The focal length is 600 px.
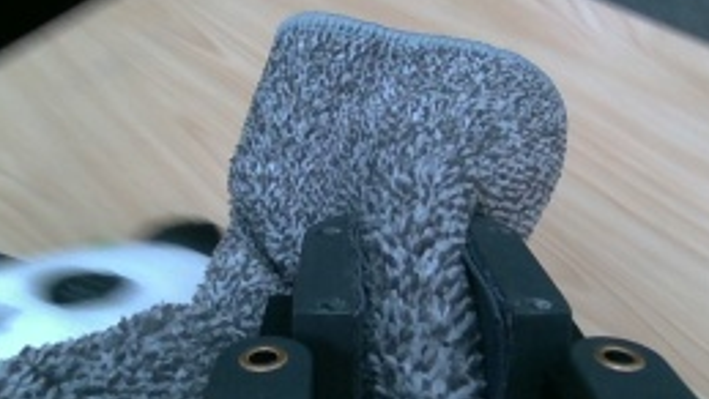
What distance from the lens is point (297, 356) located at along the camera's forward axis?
69 mm

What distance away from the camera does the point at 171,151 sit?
354mm

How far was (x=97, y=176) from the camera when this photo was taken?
0.349 metres

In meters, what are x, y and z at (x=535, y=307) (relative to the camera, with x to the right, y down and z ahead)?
(0.023, 0.014, 0.075)

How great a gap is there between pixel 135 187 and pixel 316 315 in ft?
0.962

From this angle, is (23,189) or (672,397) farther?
(23,189)

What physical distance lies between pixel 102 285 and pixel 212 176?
0.157m

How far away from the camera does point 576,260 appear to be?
27.8 centimetres

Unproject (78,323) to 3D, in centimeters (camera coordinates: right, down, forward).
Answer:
(-8.0, 3.6, 17.0)

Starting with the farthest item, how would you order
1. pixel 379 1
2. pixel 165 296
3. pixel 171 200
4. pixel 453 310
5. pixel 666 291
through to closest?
pixel 379 1, pixel 171 200, pixel 666 291, pixel 165 296, pixel 453 310

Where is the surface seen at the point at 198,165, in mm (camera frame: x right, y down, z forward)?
(-90, -19, 345)

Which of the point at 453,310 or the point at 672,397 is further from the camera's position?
the point at 453,310

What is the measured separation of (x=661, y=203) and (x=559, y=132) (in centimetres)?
19.8

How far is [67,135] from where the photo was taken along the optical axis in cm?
37.4

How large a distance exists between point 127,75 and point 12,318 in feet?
0.878

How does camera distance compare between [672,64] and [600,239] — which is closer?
[600,239]

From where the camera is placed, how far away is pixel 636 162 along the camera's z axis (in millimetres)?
310

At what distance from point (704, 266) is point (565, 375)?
0.240 m

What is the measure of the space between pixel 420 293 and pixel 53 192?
0.318m

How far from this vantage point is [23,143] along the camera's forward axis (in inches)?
14.76

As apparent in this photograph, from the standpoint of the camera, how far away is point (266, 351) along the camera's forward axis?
71 mm

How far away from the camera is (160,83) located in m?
0.394

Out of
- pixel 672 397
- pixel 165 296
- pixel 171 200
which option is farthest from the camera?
pixel 171 200
